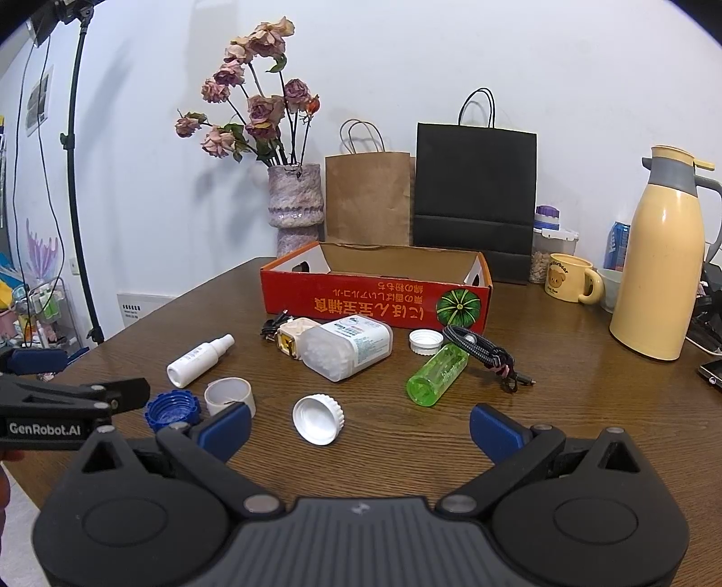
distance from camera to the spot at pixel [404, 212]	71.9cm
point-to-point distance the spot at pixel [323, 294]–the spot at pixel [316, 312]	3.3cm
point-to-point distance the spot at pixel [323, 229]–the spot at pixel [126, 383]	73.4cm
